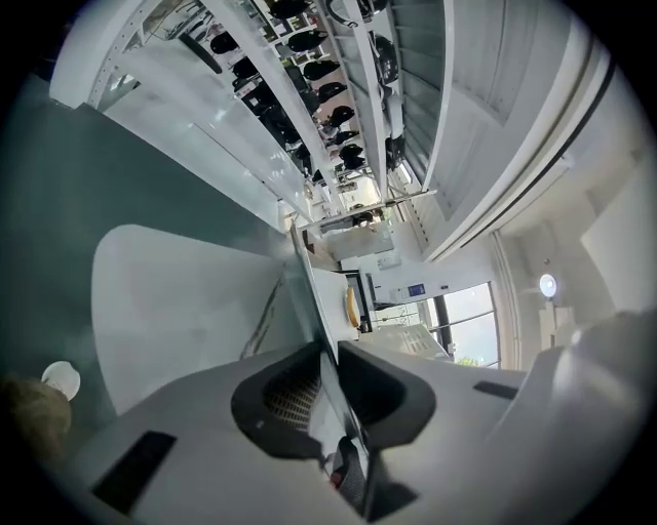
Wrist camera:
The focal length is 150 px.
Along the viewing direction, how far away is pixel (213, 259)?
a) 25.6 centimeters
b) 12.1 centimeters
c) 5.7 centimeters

b

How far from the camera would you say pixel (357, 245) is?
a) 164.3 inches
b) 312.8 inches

a

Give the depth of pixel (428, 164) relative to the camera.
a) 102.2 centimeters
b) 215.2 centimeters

a

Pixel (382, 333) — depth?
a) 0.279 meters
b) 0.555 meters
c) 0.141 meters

b

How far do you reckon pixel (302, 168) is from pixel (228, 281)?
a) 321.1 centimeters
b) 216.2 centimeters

b

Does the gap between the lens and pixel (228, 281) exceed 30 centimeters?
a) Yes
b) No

b

